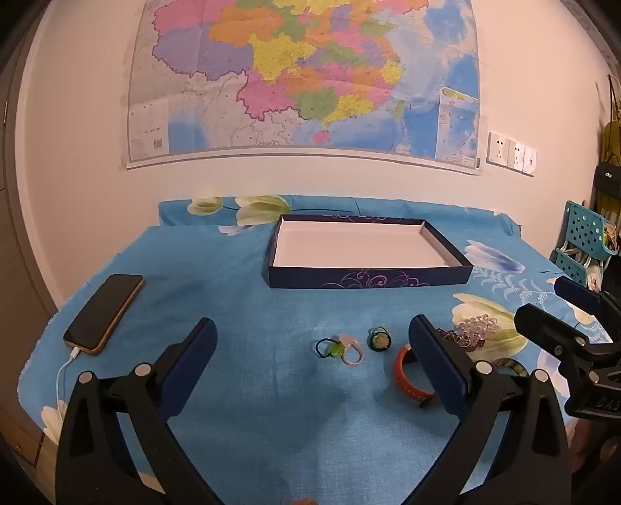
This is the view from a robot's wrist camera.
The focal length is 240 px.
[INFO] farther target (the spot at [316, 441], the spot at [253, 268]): the spot at [253, 268]
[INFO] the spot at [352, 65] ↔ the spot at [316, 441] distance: 59.3 centimetres
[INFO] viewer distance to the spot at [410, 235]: 45.1 centimetres
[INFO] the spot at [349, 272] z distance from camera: 28.9 centimetres
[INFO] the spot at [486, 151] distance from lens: 47.4 centimetres
